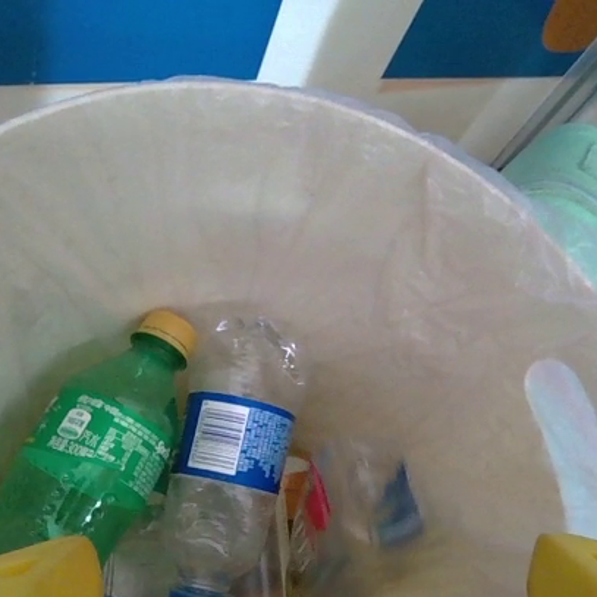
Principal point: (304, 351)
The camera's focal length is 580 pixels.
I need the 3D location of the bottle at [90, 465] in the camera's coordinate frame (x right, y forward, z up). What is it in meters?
(-0.091, 0.244, -0.049)
